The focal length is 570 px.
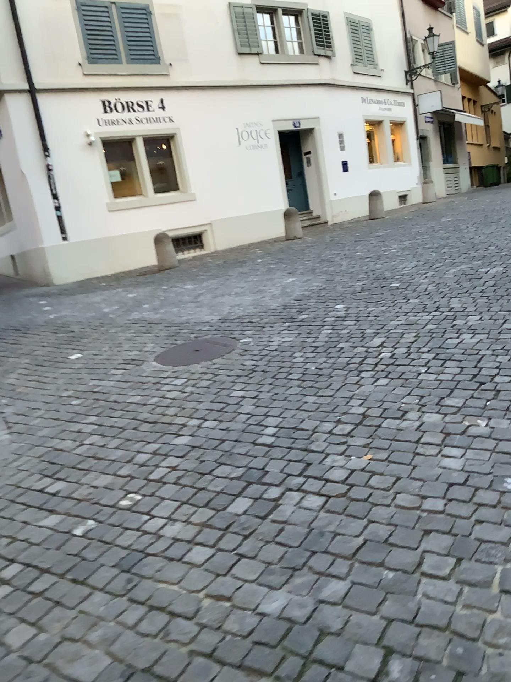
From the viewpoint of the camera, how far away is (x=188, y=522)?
2.43 m

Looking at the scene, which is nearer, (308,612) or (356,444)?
(308,612)

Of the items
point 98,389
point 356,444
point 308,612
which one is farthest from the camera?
point 98,389

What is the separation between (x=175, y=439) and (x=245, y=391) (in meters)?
0.68

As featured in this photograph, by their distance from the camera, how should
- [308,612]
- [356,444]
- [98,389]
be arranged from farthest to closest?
1. [98,389]
2. [356,444]
3. [308,612]

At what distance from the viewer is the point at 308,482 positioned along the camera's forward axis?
2.55 meters

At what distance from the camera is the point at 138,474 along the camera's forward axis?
116 inches

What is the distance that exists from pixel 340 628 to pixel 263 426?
1.59 meters

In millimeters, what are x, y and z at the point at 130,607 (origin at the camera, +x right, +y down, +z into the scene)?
(-434, 958, 1990)

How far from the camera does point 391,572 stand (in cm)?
190

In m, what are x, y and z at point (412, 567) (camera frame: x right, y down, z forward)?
(0.53, 0.78, 1.90)

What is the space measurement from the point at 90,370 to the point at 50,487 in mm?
2060

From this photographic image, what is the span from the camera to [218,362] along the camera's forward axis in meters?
4.52

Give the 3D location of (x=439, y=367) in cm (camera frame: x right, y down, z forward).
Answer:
(115, 21, 354)

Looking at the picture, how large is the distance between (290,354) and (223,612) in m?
2.63

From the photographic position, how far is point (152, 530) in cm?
243

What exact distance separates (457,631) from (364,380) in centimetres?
203

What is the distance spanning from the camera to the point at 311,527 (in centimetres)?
223

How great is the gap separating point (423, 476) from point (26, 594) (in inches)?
65.1

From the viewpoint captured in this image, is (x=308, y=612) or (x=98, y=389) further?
(x=98, y=389)

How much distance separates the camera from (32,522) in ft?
8.89

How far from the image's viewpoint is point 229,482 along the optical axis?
2699mm
